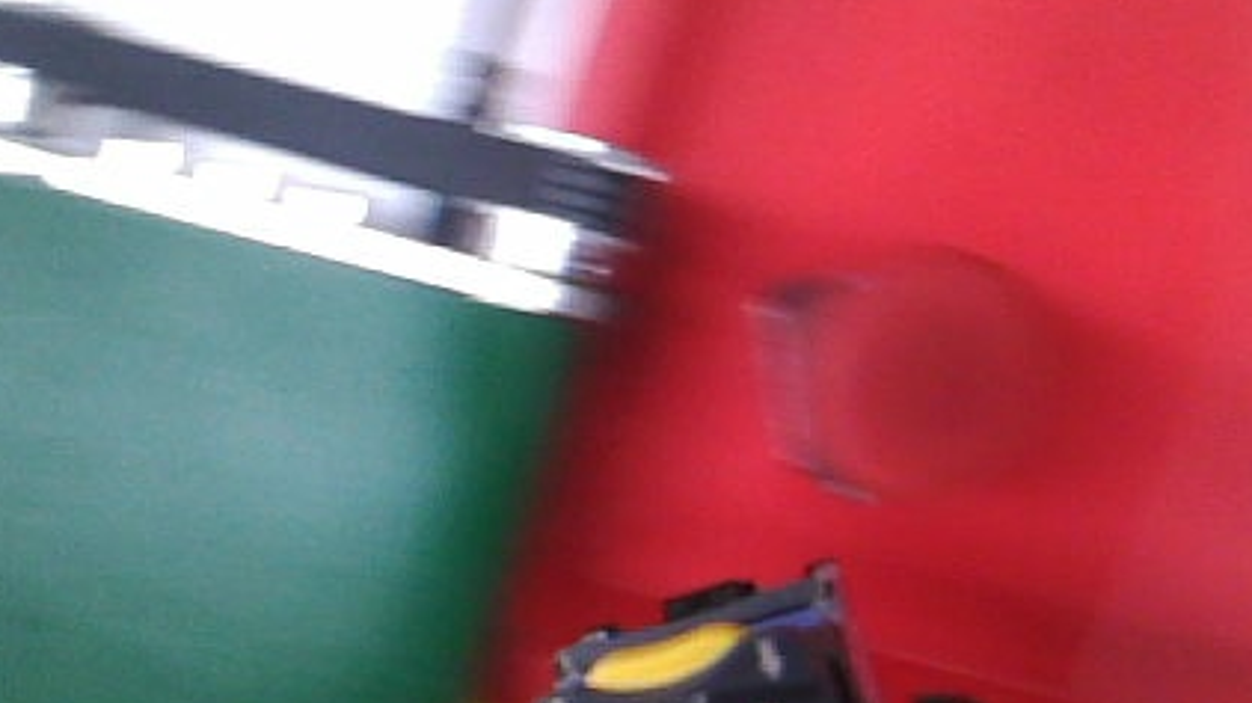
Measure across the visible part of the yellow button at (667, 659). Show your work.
Actual size: about 1.3 cm
Edges: (589, 682), (743, 638)
Size in the image = sqrt((743 - 589)^2 + (682 - 638)^2) = 160 px
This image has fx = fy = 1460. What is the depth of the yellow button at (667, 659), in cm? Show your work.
Distance from the camera = focal length * actual size / size in the image = 1460 * 1.3 / 160 = 11.9 cm
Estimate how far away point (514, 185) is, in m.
0.215
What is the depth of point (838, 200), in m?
0.285
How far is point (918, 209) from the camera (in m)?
0.287
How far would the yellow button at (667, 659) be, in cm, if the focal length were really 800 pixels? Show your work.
Distance from the camera = focal length * actual size / size in the image = 800 * 1.3 / 160 = 6.5 cm
